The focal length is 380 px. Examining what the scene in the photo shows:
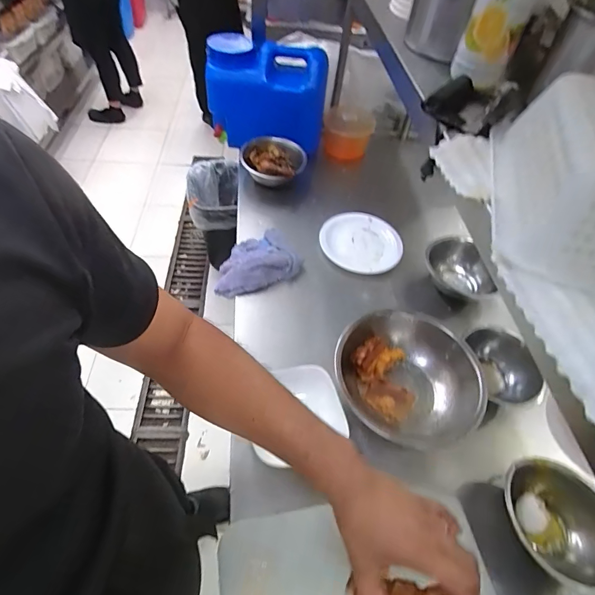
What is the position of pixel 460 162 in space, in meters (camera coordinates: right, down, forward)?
(0.166, -0.139, 0.393)

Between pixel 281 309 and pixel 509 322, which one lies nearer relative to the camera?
pixel 509 322

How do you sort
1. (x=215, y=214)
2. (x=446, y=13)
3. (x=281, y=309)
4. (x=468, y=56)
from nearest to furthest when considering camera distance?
(x=468, y=56) < (x=446, y=13) < (x=281, y=309) < (x=215, y=214)

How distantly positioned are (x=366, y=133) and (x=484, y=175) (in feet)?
2.417

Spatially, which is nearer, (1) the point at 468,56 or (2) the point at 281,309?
(1) the point at 468,56

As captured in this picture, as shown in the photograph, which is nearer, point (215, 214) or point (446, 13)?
point (446, 13)

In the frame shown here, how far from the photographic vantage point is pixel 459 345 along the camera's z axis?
25.44 inches

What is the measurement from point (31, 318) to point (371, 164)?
1196mm

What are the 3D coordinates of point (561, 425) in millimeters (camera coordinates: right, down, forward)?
(471, 227, 703)

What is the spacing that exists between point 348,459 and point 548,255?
10.06 inches

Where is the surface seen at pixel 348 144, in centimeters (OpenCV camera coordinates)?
(14.2, -42.8, 105.9)

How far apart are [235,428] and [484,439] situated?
1.551ft

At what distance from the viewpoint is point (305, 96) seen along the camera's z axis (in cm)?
95.7

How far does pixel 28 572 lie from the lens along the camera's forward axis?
21.8 centimetres

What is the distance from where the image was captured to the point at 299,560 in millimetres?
499

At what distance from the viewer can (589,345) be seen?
25.8 centimetres

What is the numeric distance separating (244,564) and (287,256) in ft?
1.768

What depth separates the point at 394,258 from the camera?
2.861 feet

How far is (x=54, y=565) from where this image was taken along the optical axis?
0.768ft

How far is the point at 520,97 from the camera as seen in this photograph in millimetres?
447

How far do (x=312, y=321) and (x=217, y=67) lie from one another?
67.0 cm

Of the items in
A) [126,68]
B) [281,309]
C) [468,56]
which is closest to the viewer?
[468,56]

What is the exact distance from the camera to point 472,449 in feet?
2.237
